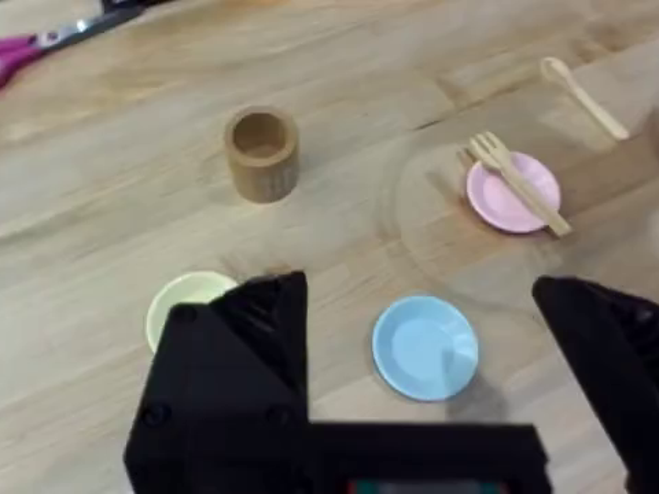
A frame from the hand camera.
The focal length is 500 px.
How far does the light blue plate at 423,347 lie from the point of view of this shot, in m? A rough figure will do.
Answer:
0.38
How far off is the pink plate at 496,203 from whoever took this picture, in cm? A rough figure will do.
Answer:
44
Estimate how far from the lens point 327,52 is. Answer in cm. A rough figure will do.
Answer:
50
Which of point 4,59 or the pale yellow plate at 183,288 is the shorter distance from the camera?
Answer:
pale yellow plate at 183,288
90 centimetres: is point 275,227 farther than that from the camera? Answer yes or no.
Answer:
no
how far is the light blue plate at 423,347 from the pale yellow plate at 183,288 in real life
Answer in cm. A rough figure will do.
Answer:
19
